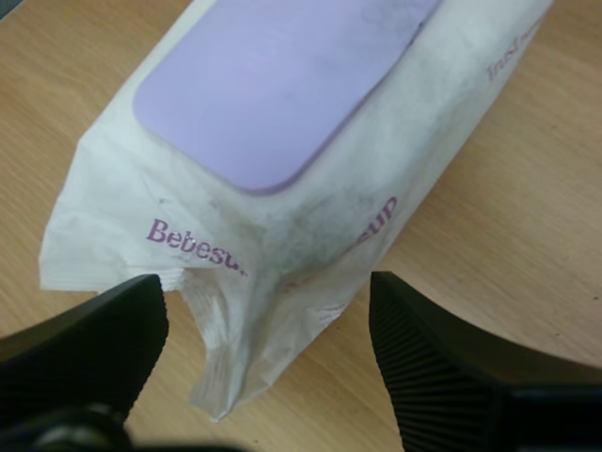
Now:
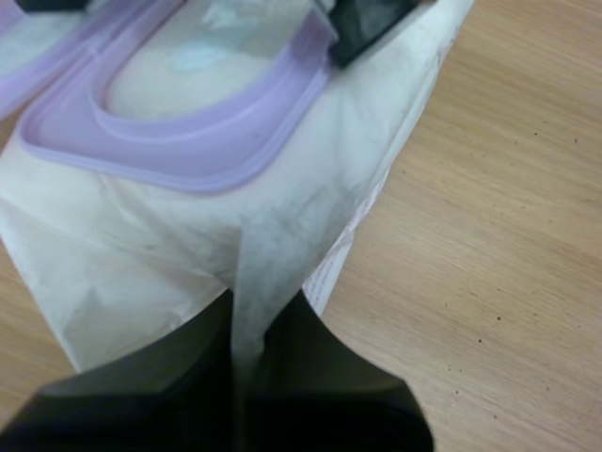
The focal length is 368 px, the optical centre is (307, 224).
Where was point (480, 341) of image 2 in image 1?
[597, 299]
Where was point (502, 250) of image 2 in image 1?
out of view
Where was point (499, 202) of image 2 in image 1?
out of view
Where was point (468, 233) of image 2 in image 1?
out of view
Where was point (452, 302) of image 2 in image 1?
[576, 258]
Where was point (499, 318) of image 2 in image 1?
out of view
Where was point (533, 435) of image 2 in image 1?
out of view
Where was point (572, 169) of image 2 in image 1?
out of view
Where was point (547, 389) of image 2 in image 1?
out of view
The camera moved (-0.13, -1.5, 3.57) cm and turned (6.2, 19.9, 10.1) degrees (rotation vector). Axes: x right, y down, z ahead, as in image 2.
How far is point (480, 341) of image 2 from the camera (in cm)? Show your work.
In image 1: (597, 299)
Lens distortion: small
Corrected for the turn = (597, 299) rotated by (-6.2, -19.9, -10.1) degrees = (442, 290)
Parallax in y = 290 - 341 = -51 px
Pixels from centre = 290 - 224 = 66 px
Depth = (focal length · move down - pixels from centre · move ahead) / parallax = (368 · (-1.5) - 66 · 3.57) / (-51) = (-552 - 235.62) / (-51) = -787.62 / (-51) = 15.4 cm
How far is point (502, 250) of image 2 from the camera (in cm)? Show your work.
In image 1: out of view, so can't triangulate
Depth ≈ 16.9 cm
